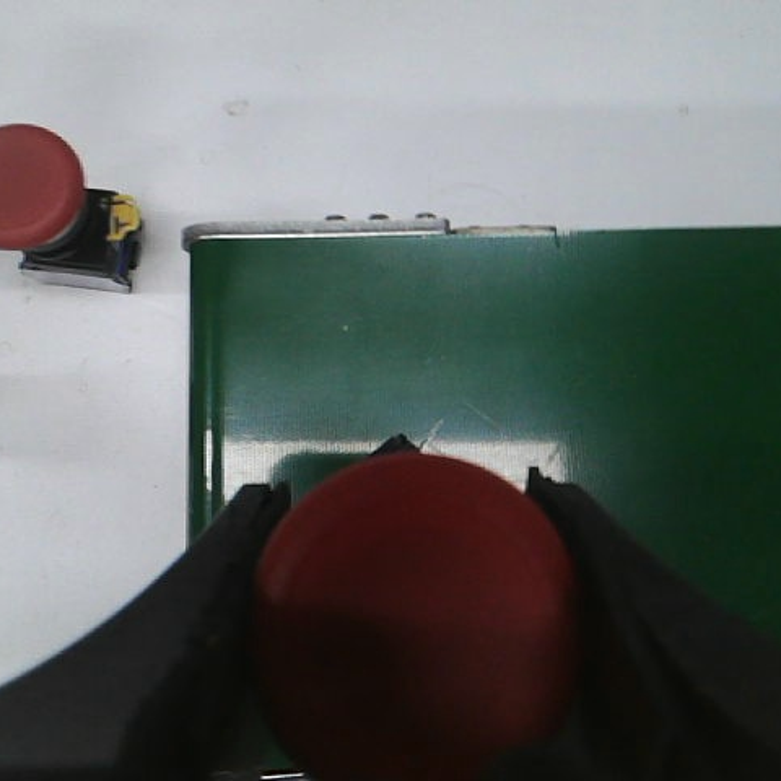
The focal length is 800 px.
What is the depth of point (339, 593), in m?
0.093
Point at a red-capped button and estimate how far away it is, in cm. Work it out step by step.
Location: (17, 179)
Endpoints: (17, 124), (17, 248)
Span in pixels = 248 - 124 = 124 px
Physical span ≈ 3.7 cm
Distance from the camera = focal length · physical span / span in pixels = 800 · 3.7 / 124 = 23.9 cm
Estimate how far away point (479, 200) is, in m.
0.315
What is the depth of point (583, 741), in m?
0.098
